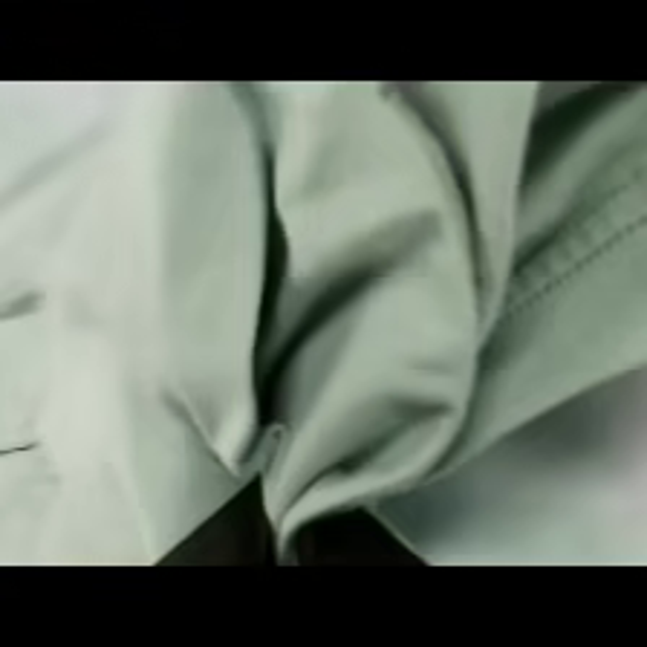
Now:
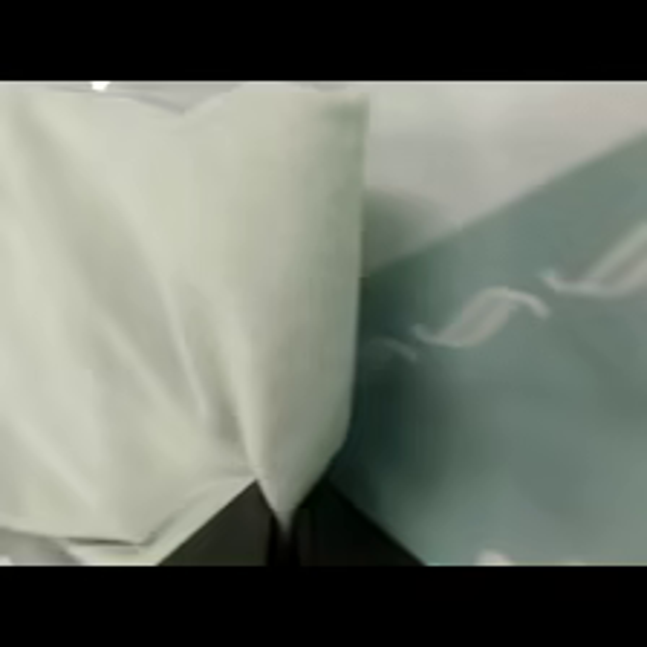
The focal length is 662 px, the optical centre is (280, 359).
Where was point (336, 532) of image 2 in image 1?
on the gripper
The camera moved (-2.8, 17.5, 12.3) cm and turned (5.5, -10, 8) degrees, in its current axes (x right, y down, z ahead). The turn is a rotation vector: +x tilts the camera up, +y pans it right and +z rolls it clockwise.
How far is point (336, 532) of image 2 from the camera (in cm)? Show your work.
Match in image 1: it moves with the camera, so can't triangulate
Depth by eye ≈ 14.6 cm
